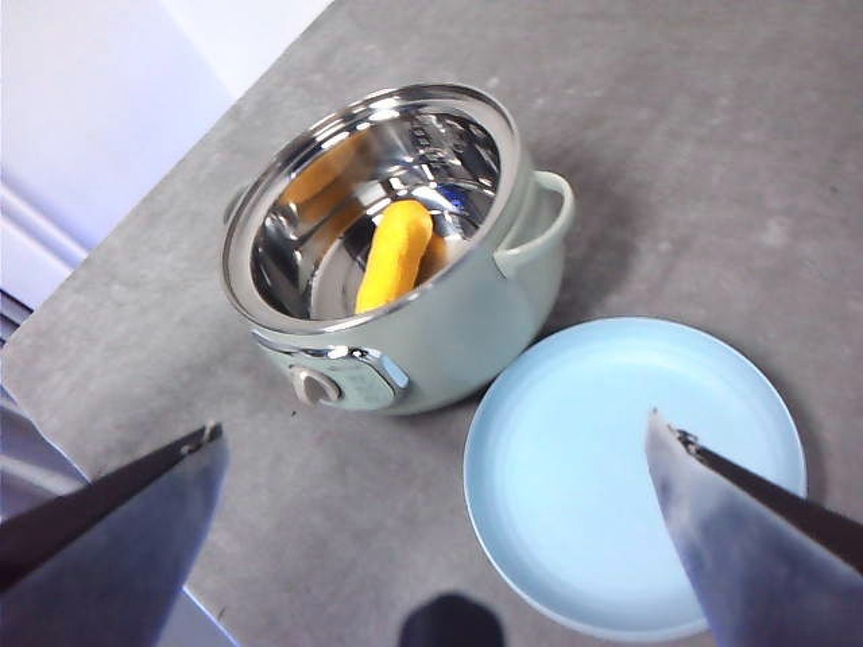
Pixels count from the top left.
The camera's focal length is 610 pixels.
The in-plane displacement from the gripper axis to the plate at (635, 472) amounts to 4.8 in right and 6.1 in down.
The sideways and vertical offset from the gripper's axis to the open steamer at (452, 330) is 0.3 in right and 2.9 in down.
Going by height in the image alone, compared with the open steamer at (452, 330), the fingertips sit lower.
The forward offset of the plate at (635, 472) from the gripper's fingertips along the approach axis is 8.2 in.
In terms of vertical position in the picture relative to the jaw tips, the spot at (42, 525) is further down.
